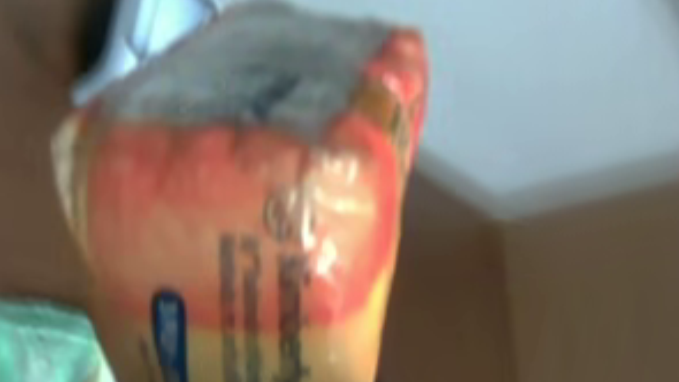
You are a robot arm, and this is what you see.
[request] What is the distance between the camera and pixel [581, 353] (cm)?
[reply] It's about 108.9 centimeters away.
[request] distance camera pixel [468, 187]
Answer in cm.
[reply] Close to 114.7 centimeters.
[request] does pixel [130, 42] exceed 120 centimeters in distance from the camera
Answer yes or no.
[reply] No
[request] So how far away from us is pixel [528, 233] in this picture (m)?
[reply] Depth: 1.164 meters.
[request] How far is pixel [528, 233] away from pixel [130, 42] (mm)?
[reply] My estimate is 789 millimeters.
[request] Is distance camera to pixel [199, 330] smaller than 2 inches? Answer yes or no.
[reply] No
